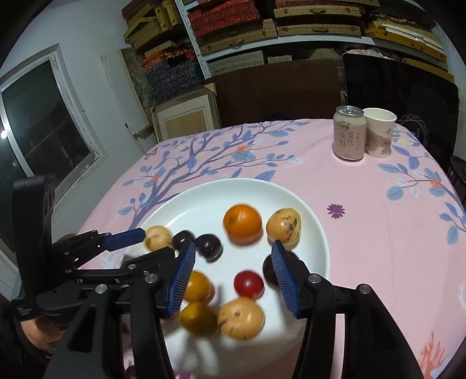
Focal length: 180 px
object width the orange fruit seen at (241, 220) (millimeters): 42
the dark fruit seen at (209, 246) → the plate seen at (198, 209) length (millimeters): 89
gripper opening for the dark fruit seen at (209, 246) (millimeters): 33
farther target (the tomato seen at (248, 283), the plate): plate
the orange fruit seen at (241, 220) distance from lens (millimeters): 196
